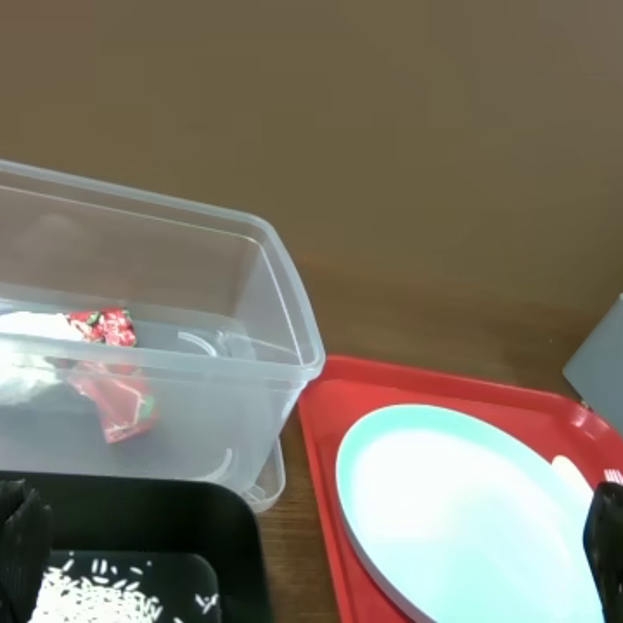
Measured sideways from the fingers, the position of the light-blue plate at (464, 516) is 0.09 meters right.
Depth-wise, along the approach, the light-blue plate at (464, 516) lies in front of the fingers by 0.19 meters.
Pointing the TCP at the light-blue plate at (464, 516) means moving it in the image down.
